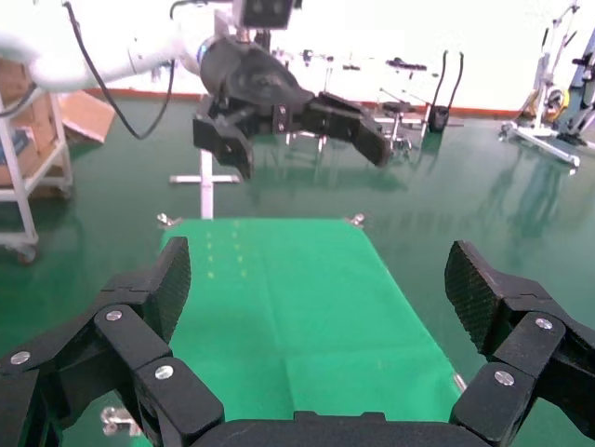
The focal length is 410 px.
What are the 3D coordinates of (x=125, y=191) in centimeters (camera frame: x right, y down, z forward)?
(-118.6, -22.0, 277.8)

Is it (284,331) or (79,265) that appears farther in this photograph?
(79,265)

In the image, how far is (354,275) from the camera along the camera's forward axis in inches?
45.34

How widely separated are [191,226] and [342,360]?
718mm

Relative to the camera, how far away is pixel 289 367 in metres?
0.859

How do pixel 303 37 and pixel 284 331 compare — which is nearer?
pixel 284 331

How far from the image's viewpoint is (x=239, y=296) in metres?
1.058

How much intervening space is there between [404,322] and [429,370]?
5.67 inches

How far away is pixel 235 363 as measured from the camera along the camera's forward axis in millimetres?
862

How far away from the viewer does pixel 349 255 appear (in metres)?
1.232

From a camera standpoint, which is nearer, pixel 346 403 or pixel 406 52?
pixel 346 403

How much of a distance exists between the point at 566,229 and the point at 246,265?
270.9cm

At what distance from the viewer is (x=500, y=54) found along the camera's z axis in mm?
4548

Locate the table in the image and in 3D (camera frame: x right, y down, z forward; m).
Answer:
(298,308), at (0.003, 0.215, 1.020)

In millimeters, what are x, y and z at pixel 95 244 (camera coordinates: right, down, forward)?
(-1120, 116, 2231)

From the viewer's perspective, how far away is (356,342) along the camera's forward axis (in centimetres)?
92.9

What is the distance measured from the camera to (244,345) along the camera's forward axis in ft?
2.993

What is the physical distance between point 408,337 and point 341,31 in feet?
12.576
